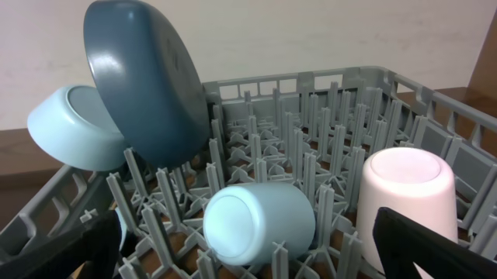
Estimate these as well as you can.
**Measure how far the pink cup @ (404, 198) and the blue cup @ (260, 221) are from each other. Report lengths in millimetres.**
99 millimetres

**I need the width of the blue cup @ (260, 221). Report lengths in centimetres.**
6.3 centimetres

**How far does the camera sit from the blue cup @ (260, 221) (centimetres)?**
18.1 centimetres

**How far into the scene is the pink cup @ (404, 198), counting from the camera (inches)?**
6.6 inches

